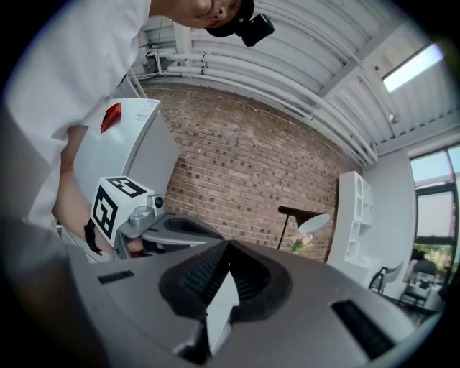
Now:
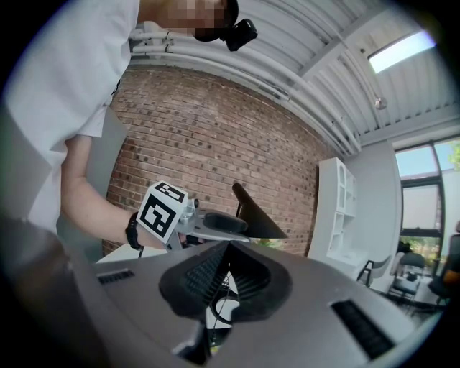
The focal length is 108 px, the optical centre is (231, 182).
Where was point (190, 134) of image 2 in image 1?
[234, 155]
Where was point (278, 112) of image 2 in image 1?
[303, 130]
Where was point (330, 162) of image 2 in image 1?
[349, 176]
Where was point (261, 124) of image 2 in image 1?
[290, 144]
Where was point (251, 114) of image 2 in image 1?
[281, 135]
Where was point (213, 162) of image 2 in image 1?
[253, 179]
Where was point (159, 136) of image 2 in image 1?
[207, 157]
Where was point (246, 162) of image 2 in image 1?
[279, 179]
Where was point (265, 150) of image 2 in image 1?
[294, 167]
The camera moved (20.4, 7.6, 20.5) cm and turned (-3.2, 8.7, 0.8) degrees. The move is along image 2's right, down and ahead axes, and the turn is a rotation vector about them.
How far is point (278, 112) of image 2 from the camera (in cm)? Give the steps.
In image 1: (303, 130)
Lens distortion: too large to triangulate
Depth ≈ 118.5 cm
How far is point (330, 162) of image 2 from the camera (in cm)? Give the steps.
In image 1: (349, 176)
Lens distortion: too large to triangulate
Depth ≈ 107.9 cm
